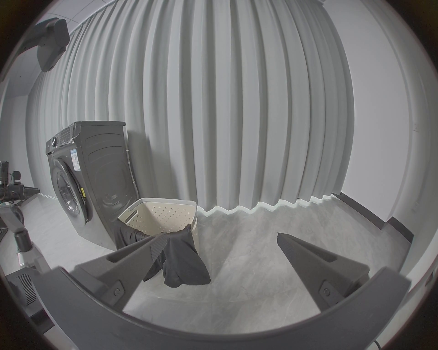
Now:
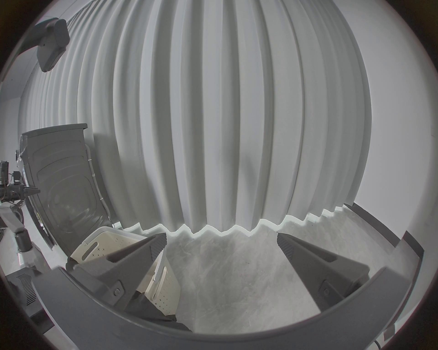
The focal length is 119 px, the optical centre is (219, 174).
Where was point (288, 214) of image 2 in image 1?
[281, 199]
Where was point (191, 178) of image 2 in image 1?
[207, 166]
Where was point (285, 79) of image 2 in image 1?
[276, 94]
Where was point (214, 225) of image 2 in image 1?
[222, 206]
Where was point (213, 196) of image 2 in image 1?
[223, 180]
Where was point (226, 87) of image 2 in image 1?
[234, 102]
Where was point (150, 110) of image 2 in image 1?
[179, 116]
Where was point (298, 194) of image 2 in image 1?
[288, 181]
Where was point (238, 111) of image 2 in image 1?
[241, 119]
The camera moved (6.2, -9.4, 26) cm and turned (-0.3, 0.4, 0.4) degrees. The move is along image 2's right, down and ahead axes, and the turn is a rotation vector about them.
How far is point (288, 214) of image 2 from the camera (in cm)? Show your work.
In image 1: (281, 199)
Lens distortion: too large to triangulate
Depth ≈ 87.7 cm
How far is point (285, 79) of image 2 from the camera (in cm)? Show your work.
In image 1: (276, 94)
Lens distortion: too large to triangulate
Depth ≈ 52.2 cm
